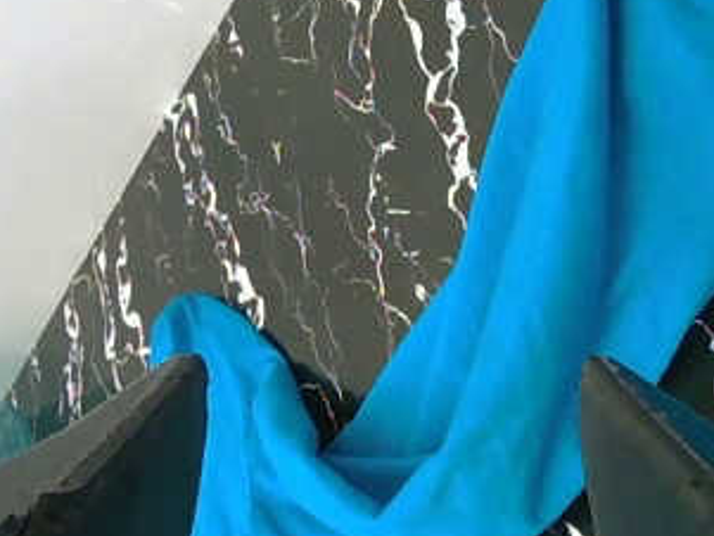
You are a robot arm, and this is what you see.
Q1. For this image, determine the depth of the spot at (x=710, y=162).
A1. 0.288 m.

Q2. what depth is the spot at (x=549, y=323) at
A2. 0.318 m.

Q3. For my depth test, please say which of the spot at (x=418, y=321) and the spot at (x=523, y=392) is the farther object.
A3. The spot at (x=418, y=321).

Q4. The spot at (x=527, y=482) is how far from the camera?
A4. 0.335 m.

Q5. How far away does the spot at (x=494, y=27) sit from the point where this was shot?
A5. 0.414 m.

